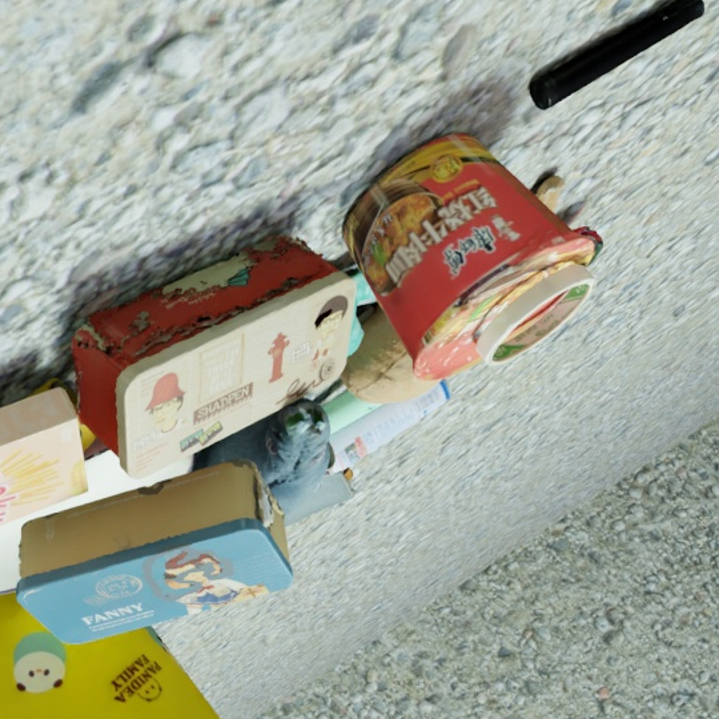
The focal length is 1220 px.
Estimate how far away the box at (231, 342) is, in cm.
73.3
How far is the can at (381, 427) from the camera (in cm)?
111.5
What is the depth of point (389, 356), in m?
0.890
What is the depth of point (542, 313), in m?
0.779
